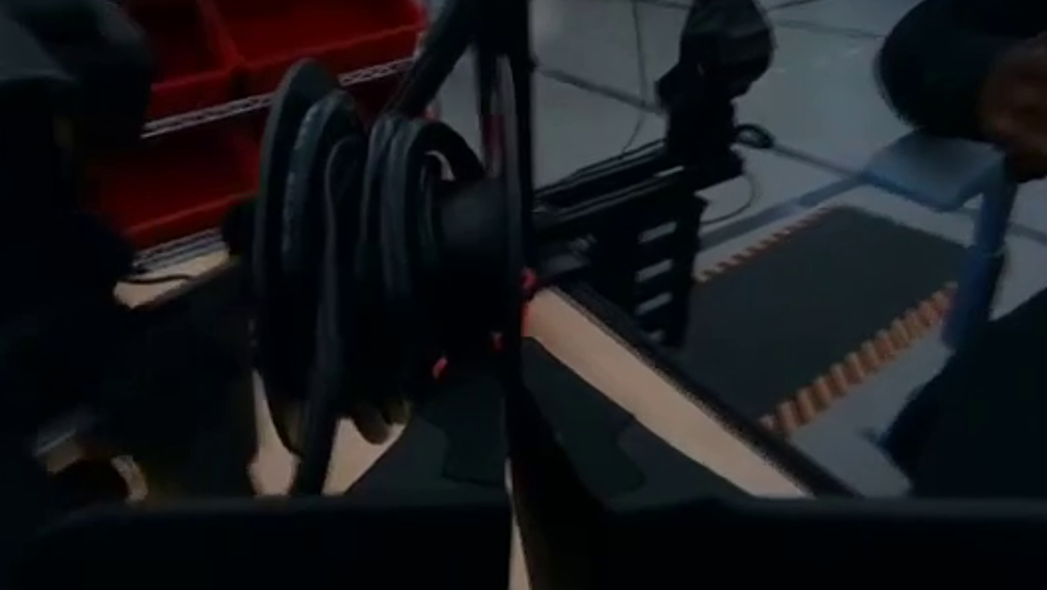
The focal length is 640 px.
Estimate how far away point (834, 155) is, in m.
2.43
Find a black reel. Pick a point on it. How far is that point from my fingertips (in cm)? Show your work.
Where the fingertips would meet: pixel (513, 367), depth ≈ 11.0 cm
Black reel: pixel (384, 276), depth ≈ 10.8 cm
Ahead = object depth − fingertip depth = 10.8 − 11.0 = -0.2 cm
Right of the fingertips ≈ -2.2 cm
Down from the fingertips ≈ -1.6 cm
Total distance = √(ahead² + right² + down²) = √((-0.2)² + (-2.2)² + (-1.6)²) = 2.7 cm
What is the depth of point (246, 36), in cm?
173.4
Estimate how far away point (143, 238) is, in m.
1.65
